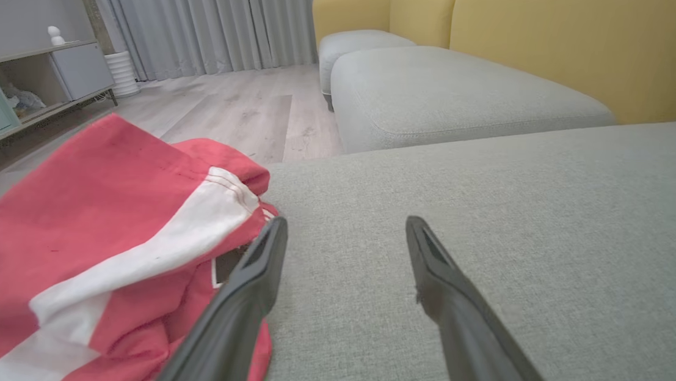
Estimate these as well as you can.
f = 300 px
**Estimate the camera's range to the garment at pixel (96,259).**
About 156 mm.

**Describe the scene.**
A crumpled red and white cloth lies on a grey upholstered surface, with two dark gripper fingers in front. Behind are more grey seats with yellow backs. A wooden-looking floor, grey curtains and a low cabinet are in the background.

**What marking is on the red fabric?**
Broad white stripes

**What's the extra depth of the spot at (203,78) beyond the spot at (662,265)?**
About 3038 mm.

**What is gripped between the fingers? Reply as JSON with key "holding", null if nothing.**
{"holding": null}

